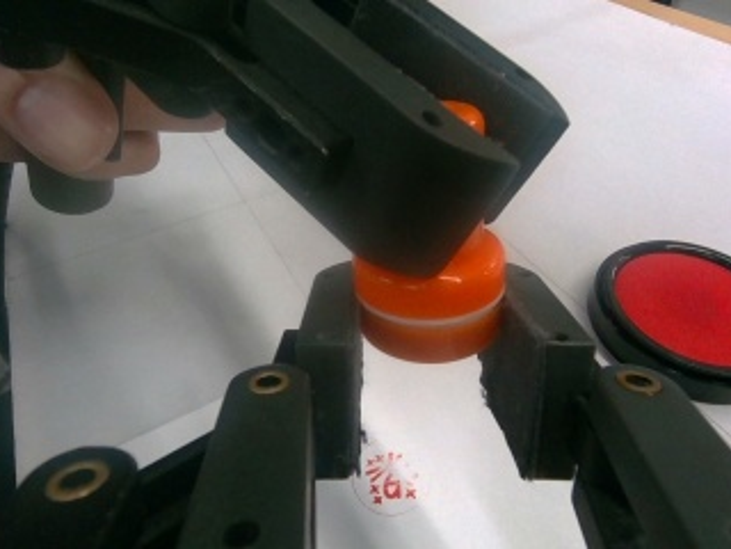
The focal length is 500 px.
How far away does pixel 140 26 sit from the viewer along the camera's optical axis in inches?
2.59

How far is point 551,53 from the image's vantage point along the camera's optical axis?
1.189 feet

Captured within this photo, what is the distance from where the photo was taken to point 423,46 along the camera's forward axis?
0.266 ft

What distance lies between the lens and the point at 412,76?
0.09 metres

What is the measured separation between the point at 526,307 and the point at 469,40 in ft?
0.15

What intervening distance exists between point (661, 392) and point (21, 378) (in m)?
0.20

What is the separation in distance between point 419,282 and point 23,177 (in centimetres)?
27.8

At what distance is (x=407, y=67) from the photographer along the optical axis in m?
0.09

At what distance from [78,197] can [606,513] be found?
0.16 metres

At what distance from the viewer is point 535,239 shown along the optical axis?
221 millimetres

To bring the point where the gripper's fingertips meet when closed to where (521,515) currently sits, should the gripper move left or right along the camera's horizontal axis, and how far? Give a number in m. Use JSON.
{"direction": "right", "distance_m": 0.033}

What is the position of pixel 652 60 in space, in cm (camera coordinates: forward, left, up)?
(35.1, -20.7, 15.4)

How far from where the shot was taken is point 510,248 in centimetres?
21.8

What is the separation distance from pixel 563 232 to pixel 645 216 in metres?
0.04

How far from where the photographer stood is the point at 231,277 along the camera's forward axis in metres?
0.21

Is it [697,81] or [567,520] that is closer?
[567,520]

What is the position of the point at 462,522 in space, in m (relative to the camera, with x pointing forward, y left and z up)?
(0.139, -0.028, -0.070)

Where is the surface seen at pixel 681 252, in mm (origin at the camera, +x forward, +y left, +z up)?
(195, -127, 9)

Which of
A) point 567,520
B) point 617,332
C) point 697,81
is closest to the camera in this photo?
point 567,520

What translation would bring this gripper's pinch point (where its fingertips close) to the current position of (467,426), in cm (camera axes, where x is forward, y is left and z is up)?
(4.8, -2.1, -4.3)

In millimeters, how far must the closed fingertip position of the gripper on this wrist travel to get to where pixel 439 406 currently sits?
66

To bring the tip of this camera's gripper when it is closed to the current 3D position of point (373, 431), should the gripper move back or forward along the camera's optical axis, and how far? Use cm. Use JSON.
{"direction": "forward", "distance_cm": 4.8}

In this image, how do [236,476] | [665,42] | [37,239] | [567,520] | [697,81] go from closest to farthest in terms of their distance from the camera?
[236,476], [567,520], [37,239], [697,81], [665,42]

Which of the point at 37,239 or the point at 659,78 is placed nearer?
the point at 37,239

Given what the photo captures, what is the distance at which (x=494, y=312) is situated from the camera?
0.244 feet

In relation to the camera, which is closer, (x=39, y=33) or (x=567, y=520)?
(x=39, y=33)

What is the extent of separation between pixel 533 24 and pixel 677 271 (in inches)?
11.67
